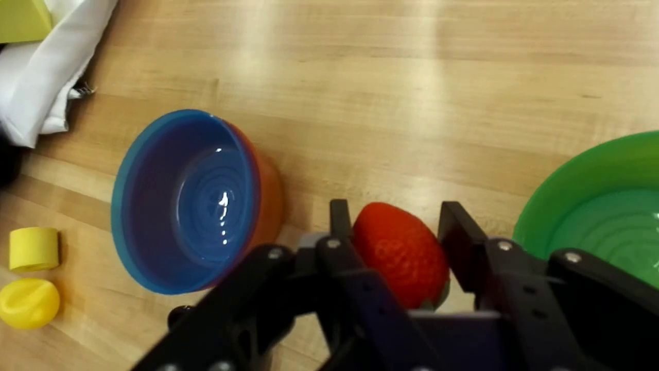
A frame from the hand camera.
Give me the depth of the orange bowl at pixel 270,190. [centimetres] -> about 24.8 cm
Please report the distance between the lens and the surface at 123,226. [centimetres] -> about 26.6 cm
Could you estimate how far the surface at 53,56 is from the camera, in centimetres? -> about 36.7 cm
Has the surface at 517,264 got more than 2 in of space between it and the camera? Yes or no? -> yes
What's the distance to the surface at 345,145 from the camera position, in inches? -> about 10.5 in
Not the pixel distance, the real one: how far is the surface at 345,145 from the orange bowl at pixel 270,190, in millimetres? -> about 62 mm
